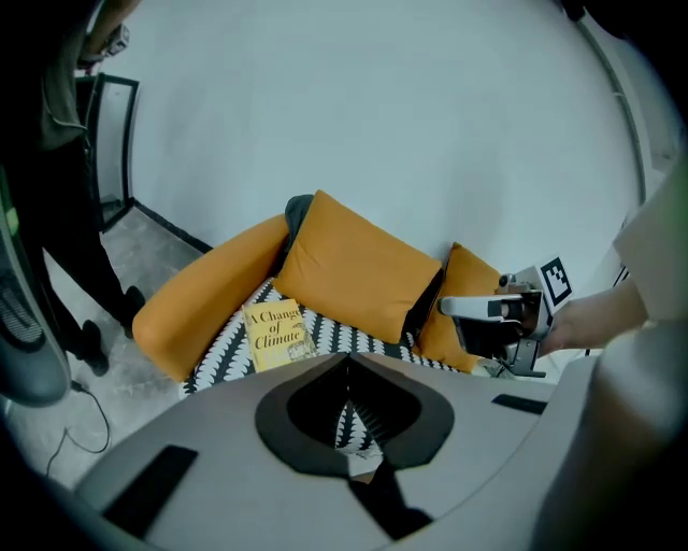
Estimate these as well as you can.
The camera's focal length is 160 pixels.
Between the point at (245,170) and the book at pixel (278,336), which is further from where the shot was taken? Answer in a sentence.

Of the book at pixel (278,336) and the point at (245,170), the more remote from the camera is the point at (245,170).

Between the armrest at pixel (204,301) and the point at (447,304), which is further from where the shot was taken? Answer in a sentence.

Of the point at (447,304) and the armrest at pixel (204,301), the more remote from the camera is the armrest at pixel (204,301).

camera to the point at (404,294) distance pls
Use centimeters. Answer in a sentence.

The point at (404,294) sits 53.6 cm from the camera.

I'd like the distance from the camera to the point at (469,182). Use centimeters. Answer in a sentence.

Looking through the camera, the point at (469,182) is about 55.1 cm away.

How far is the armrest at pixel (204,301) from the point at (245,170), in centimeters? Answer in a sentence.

The real-world distance between the armrest at pixel (204,301) and the point at (245,170) is approximately 71.6 cm.

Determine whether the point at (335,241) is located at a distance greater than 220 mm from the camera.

Yep

